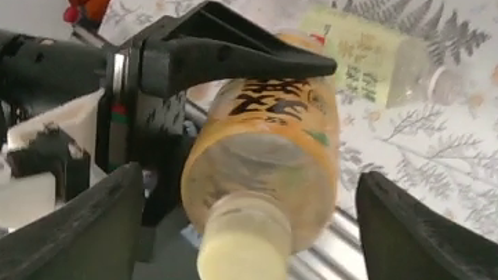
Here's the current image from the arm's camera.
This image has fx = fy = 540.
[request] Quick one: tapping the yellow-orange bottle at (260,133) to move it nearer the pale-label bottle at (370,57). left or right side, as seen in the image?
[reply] left
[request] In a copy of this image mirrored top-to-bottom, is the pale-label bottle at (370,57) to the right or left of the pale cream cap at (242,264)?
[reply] right
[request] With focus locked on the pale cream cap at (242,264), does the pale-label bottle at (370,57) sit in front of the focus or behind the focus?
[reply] behind the focus
